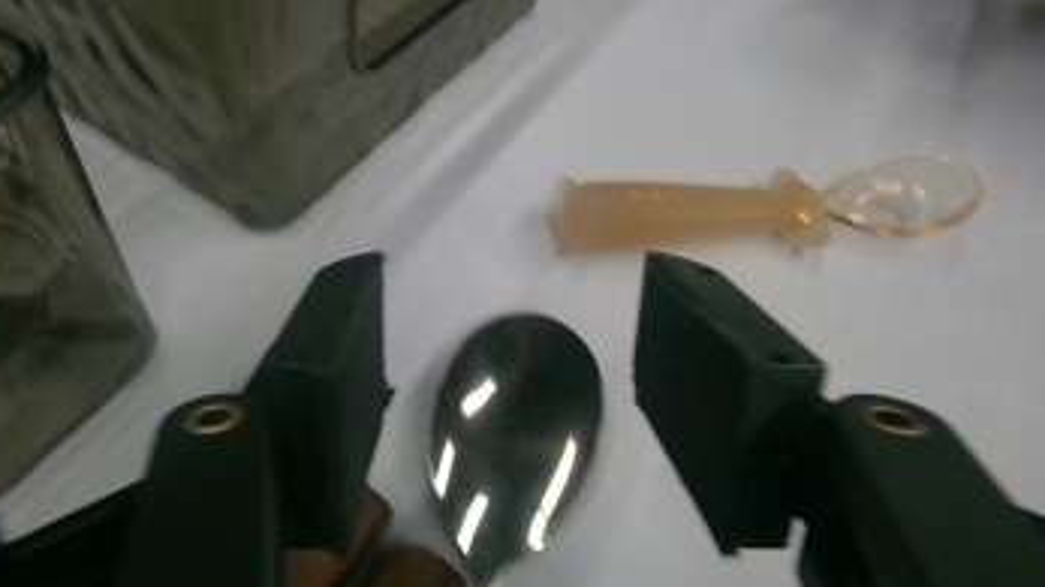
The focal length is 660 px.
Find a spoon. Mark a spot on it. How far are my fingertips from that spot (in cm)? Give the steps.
Where the fingertips would meet: at (510, 305), depth: about 11.4 cm
Spoon: at (519, 404), depth: about 13.6 cm
Forward = object depth - fingertip depth = 13.6 - 11.4 = 2.2 cm
Right of the fingertips: about 0.4 cm
Down from the fingertips: about 2.2 cm
Straight-line distance = sqrt(forward^2 + right^2 + down^2) = sqrt(2.2^2 + 0.4^2 + 2.2^2) = 3.1 cm
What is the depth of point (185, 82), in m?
0.144
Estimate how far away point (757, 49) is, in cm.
25.5
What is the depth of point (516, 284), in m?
0.174
